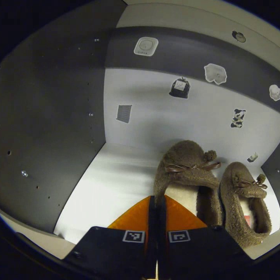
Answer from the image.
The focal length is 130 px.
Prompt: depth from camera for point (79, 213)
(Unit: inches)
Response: about 6 in

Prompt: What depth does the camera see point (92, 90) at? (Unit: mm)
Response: about 184 mm

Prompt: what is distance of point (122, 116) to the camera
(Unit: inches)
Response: about 10 in

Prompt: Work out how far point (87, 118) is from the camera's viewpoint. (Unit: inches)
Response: about 8 in

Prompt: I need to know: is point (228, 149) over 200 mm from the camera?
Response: yep

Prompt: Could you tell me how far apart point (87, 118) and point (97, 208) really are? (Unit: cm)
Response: about 18 cm

